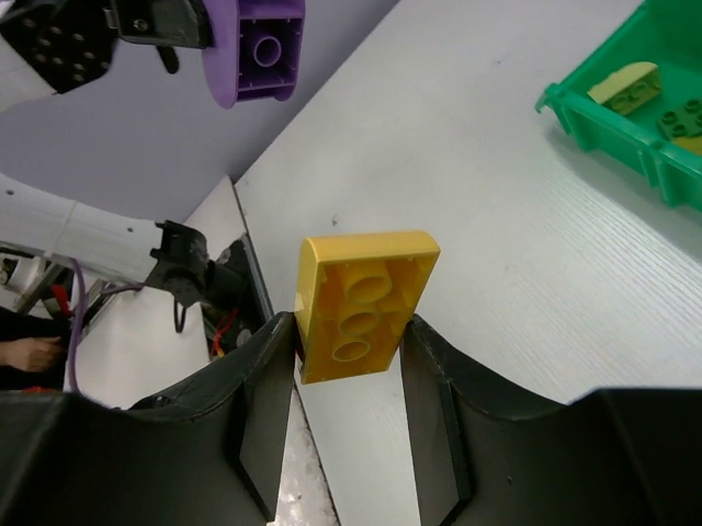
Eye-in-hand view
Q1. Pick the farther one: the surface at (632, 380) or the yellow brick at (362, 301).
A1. The surface at (632, 380)

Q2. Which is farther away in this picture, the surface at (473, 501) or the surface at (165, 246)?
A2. The surface at (165, 246)

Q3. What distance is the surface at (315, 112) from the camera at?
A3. 72.6 cm

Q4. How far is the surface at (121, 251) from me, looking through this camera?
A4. 50.0 cm

